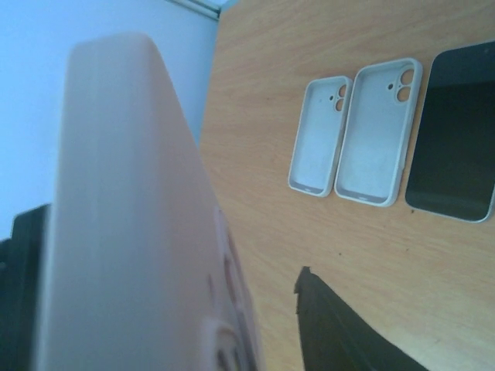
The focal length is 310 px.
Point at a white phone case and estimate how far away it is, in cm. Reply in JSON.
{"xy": [373, 152], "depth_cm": 32.7}
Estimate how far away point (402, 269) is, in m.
0.292
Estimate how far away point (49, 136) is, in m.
0.644
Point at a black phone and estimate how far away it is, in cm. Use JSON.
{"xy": [451, 183], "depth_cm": 25.7}
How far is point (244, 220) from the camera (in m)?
0.538
